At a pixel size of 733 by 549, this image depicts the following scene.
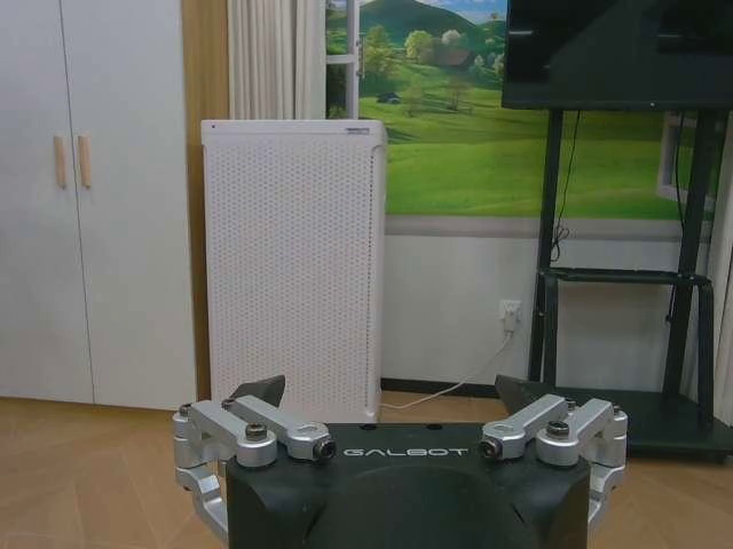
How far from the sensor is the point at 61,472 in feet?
4.383

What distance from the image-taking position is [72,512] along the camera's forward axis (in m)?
1.167

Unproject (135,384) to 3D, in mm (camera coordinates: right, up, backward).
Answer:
(-825, -366, -1588)

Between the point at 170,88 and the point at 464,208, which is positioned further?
the point at 464,208

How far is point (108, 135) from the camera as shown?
4.748ft

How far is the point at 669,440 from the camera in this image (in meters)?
1.434

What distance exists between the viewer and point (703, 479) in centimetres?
138.1

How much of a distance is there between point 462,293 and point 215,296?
38.74 inches

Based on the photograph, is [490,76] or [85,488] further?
[490,76]

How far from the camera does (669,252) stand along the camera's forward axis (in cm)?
174.9

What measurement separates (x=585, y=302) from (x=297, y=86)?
55.97 inches

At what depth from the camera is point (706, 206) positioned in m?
1.693

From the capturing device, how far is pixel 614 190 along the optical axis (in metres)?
1.737

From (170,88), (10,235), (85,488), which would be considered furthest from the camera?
(10,235)

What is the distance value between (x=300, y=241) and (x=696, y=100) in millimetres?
1353

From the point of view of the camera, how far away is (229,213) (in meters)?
1.399

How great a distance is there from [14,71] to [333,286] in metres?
1.254

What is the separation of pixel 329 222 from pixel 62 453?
3.709ft

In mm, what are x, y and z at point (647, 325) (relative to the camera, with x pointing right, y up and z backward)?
(1126, -176, -1805)

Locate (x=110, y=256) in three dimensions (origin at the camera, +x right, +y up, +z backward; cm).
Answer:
(-87.4, 8.5, -151.7)

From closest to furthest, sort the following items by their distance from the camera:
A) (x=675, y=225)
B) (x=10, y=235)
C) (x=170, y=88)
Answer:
(x=170, y=88) < (x=10, y=235) < (x=675, y=225)

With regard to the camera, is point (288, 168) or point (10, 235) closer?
point (288, 168)

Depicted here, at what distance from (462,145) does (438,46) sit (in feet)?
1.284
